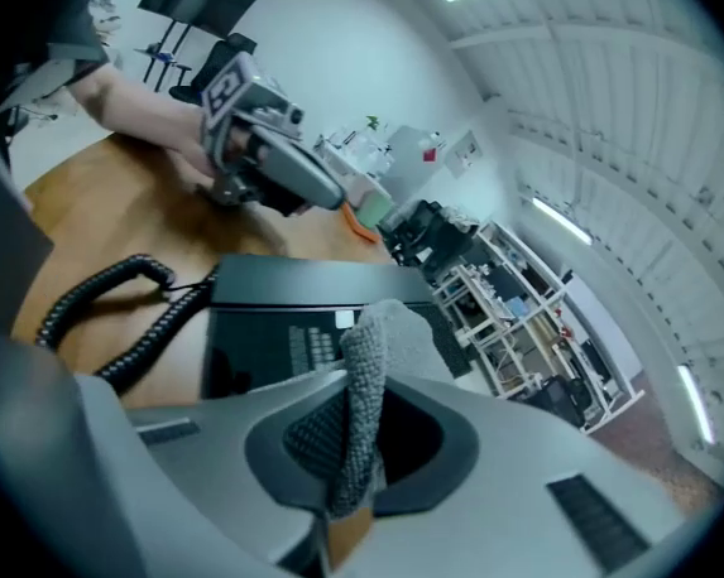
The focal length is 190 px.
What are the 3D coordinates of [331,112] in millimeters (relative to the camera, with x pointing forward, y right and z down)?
(1593, -351, -1928)

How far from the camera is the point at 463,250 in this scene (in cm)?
167.9

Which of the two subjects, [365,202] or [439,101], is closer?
[365,202]

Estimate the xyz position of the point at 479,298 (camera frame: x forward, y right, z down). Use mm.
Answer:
(2263, 1538, 144)

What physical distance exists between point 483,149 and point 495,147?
0.889 feet

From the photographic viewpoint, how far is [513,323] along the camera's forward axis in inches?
96.35

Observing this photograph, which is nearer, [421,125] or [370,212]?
[370,212]

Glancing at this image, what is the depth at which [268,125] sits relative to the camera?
0.456 ft

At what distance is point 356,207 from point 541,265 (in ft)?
11.77

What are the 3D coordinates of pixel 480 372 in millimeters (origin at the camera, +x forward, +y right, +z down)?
(2568, 1826, 1337)

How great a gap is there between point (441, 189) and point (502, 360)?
9.405 ft

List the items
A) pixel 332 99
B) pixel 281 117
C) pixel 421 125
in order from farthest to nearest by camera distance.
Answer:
1. pixel 421 125
2. pixel 332 99
3. pixel 281 117

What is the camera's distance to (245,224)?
0.20 m

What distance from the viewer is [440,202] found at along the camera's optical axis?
8.905 feet

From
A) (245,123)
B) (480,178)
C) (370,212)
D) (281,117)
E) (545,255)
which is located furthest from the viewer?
(545,255)

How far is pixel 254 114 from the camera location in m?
0.12

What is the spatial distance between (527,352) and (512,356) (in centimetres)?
164.8

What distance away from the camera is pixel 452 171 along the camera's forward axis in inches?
90.89

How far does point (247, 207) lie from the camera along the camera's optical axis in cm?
22.2

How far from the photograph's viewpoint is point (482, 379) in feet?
8.11

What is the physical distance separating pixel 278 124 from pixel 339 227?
251 mm

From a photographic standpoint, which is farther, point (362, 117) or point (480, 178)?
point (480, 178)

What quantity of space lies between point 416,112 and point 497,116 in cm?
133.9
